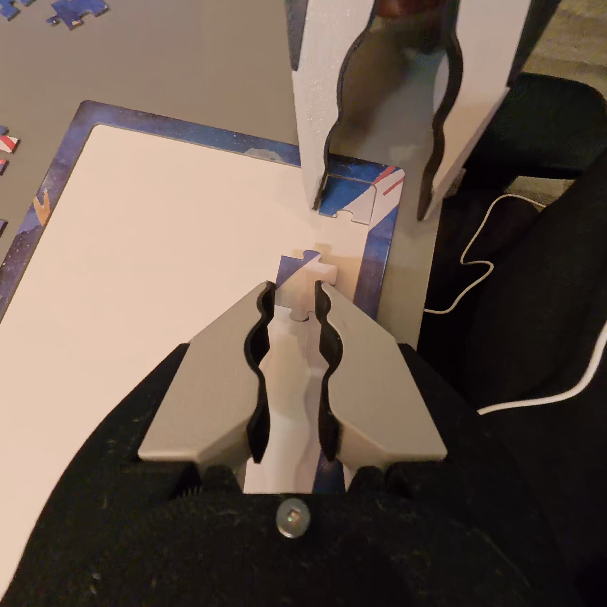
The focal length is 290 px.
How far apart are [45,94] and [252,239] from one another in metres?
0.175

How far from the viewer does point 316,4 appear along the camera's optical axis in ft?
0.392

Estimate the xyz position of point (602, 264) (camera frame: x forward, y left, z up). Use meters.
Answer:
(0.136, -0.136, 0.016)

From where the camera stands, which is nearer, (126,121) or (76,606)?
(76,606)

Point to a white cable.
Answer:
(603, 340)

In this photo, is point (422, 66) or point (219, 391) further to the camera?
point (422, 66)

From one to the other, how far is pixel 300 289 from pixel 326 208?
0.060m

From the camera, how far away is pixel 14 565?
0.129 meters

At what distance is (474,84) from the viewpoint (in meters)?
0.129

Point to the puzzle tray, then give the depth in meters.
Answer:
[177,137], 0.193 meters

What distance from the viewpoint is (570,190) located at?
171 mm

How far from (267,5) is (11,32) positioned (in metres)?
0.181

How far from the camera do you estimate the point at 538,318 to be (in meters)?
0.148

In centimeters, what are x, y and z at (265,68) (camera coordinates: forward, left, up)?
(20.9, 2.6, 15.8)

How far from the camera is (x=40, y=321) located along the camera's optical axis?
0.160 meters

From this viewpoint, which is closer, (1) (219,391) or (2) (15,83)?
(1) (219,391)

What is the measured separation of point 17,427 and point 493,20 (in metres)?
0.280

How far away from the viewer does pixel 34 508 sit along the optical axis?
0.135 m

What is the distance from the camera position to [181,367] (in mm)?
85
